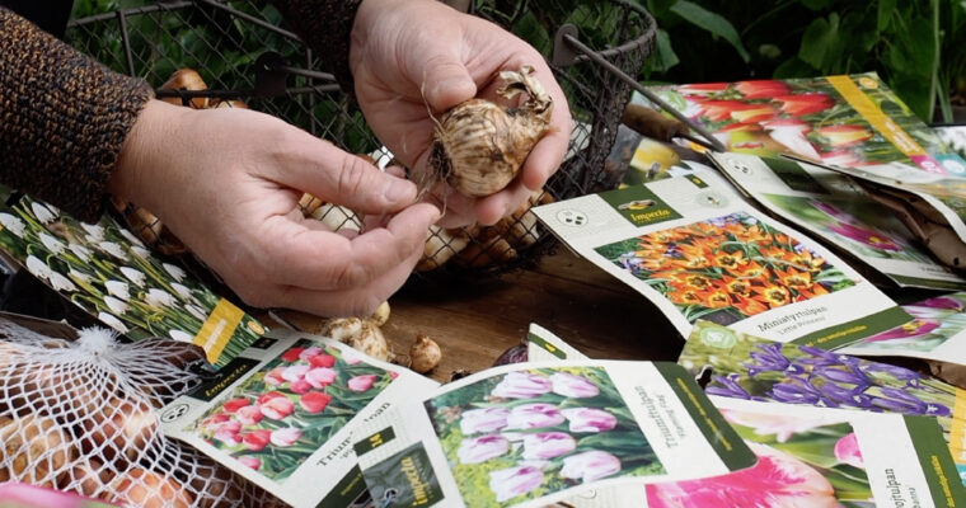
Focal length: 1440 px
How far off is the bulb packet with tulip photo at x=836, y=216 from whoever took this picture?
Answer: The depth of the bulb packet with tulip photo at x=836, y=216 is 55.4cm.
